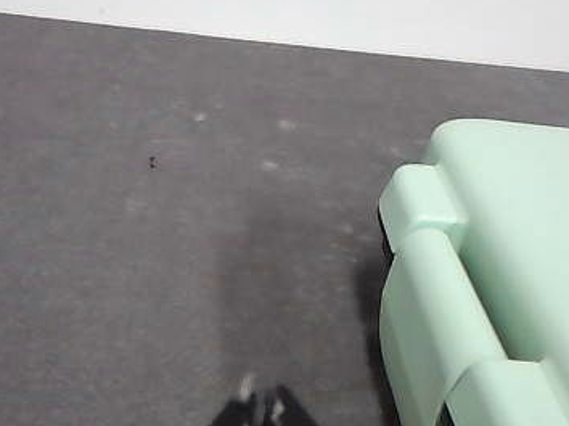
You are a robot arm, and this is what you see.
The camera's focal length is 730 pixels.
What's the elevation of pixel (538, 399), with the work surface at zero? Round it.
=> 0.08 m
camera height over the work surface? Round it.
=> 0.21 m
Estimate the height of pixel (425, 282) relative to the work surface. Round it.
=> 0.07 m
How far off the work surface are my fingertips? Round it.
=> 0.12 m
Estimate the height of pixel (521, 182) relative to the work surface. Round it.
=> 0.09 m
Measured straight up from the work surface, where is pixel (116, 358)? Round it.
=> 0.00 m
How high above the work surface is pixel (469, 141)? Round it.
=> 0.09 m
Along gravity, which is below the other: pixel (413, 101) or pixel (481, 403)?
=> pixel (413, 101)
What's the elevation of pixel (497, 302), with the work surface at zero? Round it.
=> 0.07 m
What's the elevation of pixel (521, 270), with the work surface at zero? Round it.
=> 0.08 m
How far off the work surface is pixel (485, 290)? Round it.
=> 0.07 m
